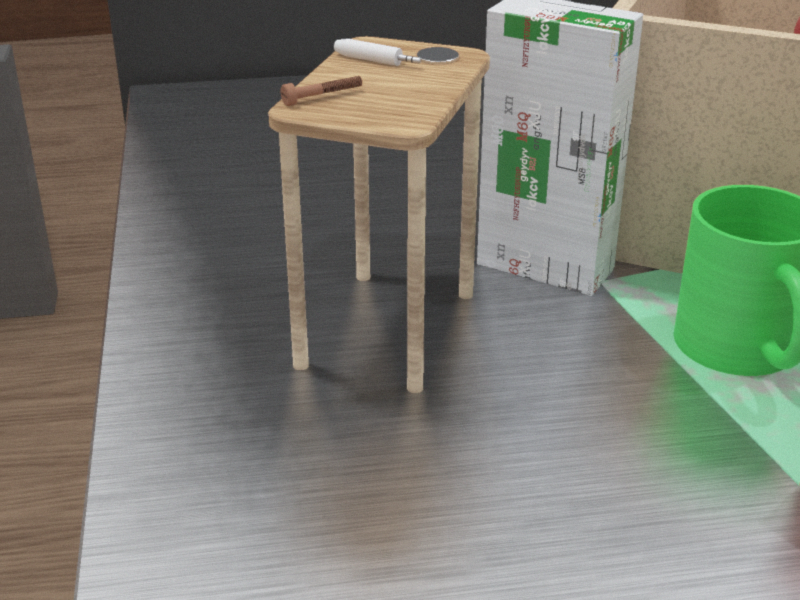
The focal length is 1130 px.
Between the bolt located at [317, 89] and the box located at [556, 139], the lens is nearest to the bolt.
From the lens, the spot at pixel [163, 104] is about 40 in away.
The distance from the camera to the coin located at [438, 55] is 26 in.
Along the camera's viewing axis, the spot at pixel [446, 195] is 34 in out.
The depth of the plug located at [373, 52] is 25 in.
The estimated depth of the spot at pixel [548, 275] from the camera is 30 in.
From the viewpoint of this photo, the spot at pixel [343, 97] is 24 in away.
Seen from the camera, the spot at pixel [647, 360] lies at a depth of 27 in.
